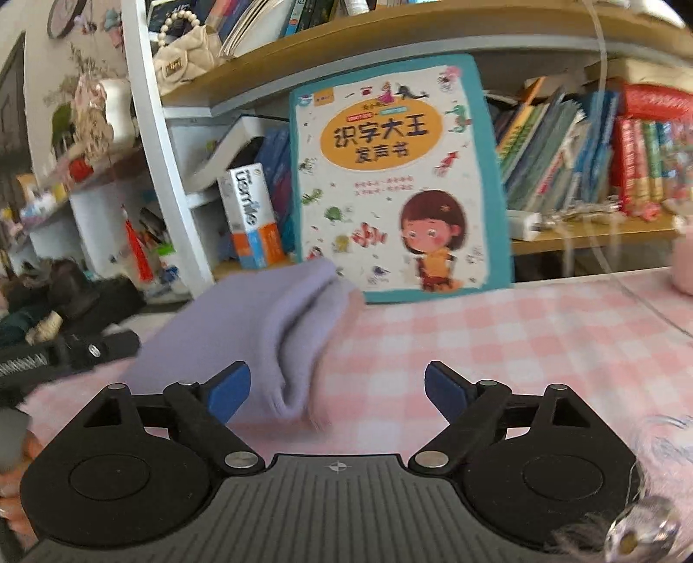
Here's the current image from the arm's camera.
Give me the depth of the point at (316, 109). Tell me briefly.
About 361 mm.
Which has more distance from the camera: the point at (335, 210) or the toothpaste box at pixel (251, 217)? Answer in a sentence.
The more distant is the toothpaste box at pixel (251, 217).
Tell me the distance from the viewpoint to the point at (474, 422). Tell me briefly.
About 68 mm.
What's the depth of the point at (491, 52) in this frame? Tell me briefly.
Close to 380 mm.
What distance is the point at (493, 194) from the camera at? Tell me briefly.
About 293 mm.
